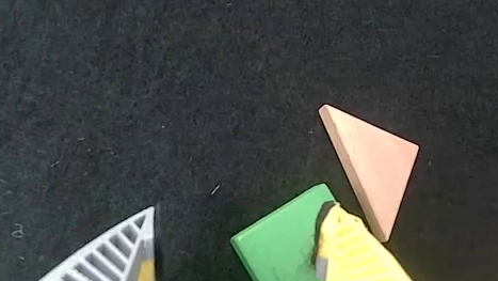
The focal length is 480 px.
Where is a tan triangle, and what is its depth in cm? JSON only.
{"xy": [372, 165], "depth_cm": 16.4}
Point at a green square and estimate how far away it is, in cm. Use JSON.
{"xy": [276, 266], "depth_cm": 15.0}
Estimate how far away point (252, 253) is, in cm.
15.0
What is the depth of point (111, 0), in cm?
17.1
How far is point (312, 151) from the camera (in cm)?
16.6
